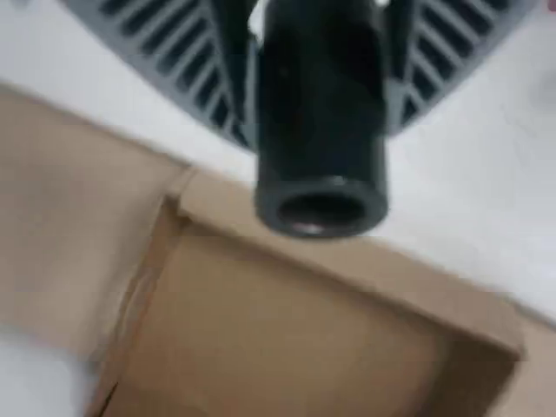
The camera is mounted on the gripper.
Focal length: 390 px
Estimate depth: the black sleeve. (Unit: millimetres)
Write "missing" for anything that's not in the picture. approximately 102 millimeters
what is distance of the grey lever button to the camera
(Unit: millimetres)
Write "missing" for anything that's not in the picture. missing
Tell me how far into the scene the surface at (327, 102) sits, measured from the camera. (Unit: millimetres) approximately 103 millimeters
